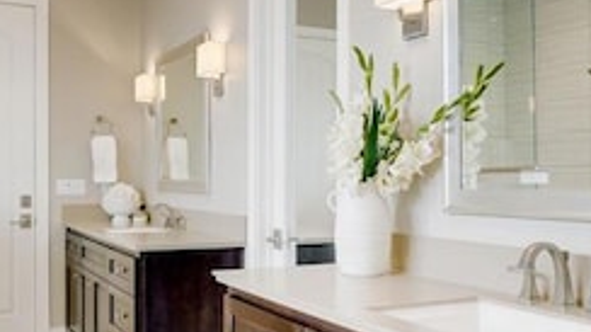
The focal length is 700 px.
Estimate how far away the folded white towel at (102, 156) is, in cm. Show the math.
Edges: (102, 134), (104, 184)
Actual size ≈ 34.5 cm
Apparent size = √((104 - 102)² + (184 - 134)²) = 50 px
Distance = focal length · actual size / apparent size = 700 · 34.5 / 50 = 483.0 cm
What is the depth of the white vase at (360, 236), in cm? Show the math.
Edges: (364, 184), (364, 277)
Actual size ≈ 28.6 cm
Apparent size = 277 - 184 = 93 px
Distance = focal length · actual size / apparent size = 700 · 28.6 / 93 = 215.3 cm
